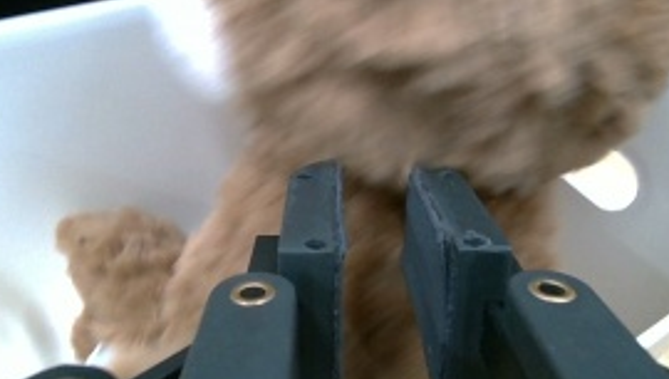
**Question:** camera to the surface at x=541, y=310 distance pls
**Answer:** 6.5 cm

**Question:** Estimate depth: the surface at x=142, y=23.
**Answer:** 21.7 cm

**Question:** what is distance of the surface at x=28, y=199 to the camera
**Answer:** 22.8 cm

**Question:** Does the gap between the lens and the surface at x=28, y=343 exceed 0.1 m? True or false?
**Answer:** True

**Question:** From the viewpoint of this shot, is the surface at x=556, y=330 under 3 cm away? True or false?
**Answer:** False

